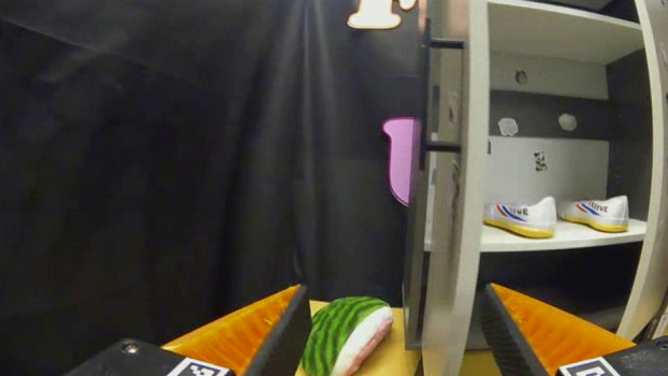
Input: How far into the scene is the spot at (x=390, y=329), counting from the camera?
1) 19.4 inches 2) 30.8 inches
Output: 2
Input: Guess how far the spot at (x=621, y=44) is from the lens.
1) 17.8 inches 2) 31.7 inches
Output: 1
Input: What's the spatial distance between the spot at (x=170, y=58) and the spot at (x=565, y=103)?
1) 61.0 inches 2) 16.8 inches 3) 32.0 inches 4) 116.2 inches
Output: 3
